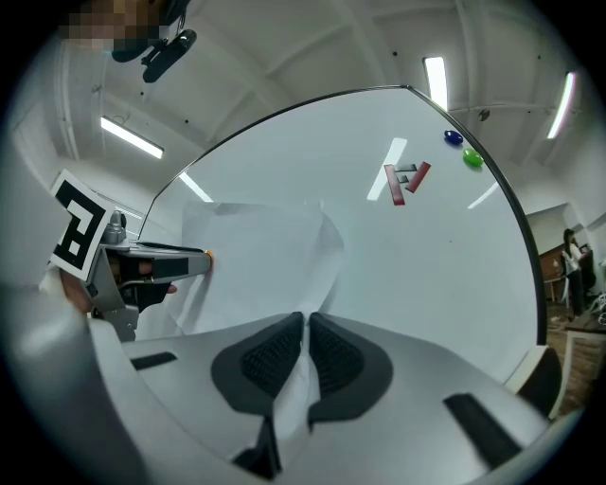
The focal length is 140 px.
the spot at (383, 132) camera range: 0.16 meters.
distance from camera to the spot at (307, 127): 0.23 meters.
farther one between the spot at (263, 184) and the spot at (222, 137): The spot at (222, 137).
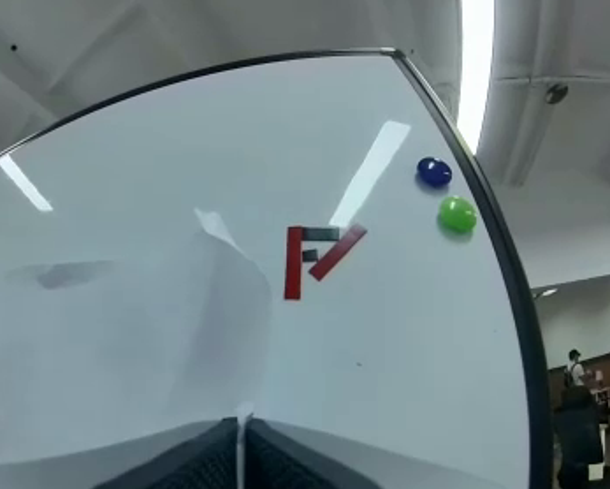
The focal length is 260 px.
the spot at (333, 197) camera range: 0.22 meters.
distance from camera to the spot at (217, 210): 0.21 meters.
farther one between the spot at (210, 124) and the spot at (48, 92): The spot at (48, 92).
